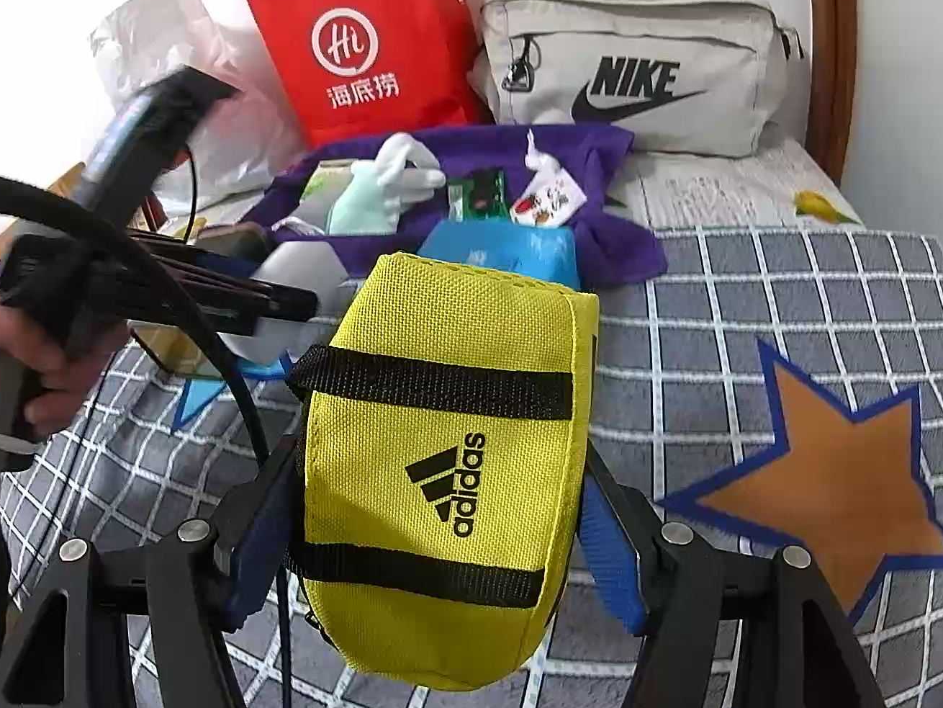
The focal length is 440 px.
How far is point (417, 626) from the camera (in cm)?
8.8
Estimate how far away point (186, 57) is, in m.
0.40
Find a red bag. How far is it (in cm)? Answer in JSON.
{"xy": [368, 32], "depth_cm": 40.1}
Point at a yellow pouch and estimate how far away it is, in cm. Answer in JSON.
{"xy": [448, 409], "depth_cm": 9.6}
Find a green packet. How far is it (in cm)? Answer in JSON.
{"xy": [481, 194], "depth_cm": 38.2}
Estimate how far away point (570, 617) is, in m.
0.14
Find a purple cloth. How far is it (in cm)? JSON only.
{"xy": [616, 250], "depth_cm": 27.3}
